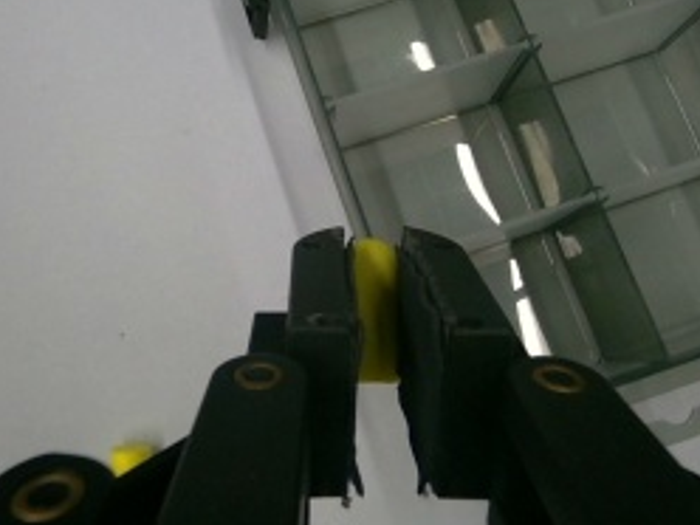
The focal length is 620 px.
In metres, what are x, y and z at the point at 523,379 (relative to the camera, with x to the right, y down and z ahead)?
(0.017, 0.012, 0.064)

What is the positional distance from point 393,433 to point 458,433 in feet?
0.448

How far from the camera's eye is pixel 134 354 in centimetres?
20.0

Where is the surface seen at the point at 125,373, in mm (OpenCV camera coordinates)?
(-74, 37, 199)

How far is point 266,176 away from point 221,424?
0.162 m

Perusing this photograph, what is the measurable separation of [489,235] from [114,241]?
123 mm

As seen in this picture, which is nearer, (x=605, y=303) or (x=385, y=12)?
(x=605, y=303)

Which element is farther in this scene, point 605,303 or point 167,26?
point 167,26

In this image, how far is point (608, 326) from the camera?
0.634 feet

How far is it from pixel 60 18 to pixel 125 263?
9.6cm

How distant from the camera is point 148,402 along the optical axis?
19.8 cm

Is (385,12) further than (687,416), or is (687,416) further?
(385,12)

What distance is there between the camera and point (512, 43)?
0.622 ft

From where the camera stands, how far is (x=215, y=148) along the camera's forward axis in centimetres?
21.2

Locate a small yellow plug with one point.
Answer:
(376, 317)

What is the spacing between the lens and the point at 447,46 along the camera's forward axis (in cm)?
22.0

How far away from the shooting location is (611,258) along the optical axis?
0.176 metres

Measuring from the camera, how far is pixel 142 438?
0.646 feet
